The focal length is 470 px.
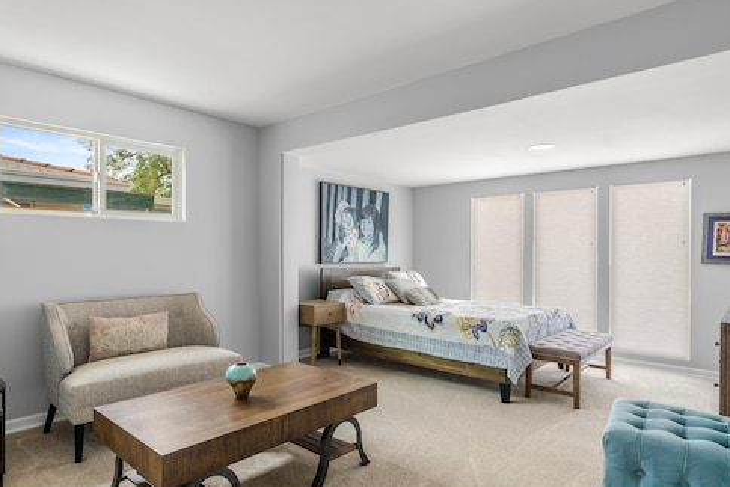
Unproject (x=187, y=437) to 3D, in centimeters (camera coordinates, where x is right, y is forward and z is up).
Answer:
(-74, 189, -81)

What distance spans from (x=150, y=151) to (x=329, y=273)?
8.22 feet

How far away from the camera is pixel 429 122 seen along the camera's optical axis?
349 centimetres

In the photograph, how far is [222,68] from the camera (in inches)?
124

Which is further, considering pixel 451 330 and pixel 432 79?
pixel 451 330

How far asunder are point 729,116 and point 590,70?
1716 millimetres

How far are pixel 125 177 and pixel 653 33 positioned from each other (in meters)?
3.72

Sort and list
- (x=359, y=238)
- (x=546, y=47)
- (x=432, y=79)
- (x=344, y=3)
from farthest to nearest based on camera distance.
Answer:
(x=359, y=238)
(x=432, y=79)
(x=546, y=47)
(x=344, y=3)

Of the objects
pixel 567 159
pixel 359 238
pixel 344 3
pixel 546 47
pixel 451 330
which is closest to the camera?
pixel 344 3

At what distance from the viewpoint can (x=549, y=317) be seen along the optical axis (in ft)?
15.3

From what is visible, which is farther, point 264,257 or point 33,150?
point 264,257

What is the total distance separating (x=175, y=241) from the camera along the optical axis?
3.97 m

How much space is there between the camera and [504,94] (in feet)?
9.97

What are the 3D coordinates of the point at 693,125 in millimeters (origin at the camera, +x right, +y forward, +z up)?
(2578, 3926, 933)

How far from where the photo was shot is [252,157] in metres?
4.65

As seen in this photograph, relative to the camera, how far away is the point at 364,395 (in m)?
2.67

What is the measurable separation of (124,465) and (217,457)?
3.47 feet

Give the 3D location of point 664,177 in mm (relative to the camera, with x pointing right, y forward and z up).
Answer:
(3181, 5285, 712)

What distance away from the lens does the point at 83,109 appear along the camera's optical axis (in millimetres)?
3378

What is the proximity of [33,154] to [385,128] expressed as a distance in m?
2.62

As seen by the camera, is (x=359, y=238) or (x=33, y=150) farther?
(x=359, y=238)

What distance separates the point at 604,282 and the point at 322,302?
3.29 m

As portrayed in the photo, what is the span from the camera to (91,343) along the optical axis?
10.3ft
